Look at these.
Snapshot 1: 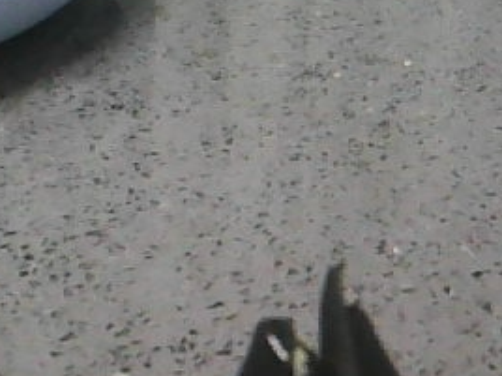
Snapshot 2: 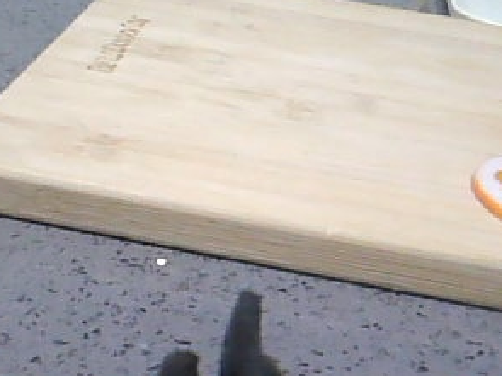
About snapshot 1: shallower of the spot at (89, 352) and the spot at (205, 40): The spot at (89, 352).
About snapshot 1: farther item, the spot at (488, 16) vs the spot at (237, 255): The spot at (488, 16).
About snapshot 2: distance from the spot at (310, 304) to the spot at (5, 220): 9.6cm.
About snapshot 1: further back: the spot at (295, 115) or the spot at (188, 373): The spot at (295, 115).
